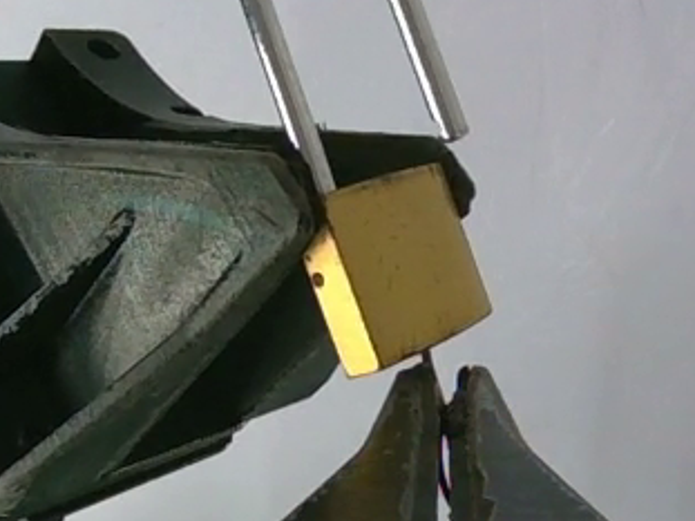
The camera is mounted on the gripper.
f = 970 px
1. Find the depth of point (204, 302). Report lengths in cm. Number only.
14.4
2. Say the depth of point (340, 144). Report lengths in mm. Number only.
164
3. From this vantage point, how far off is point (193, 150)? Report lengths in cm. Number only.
14.5
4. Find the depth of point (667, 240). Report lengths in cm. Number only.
70.4
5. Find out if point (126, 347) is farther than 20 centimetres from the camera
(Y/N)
N
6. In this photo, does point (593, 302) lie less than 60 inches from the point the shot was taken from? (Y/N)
Y
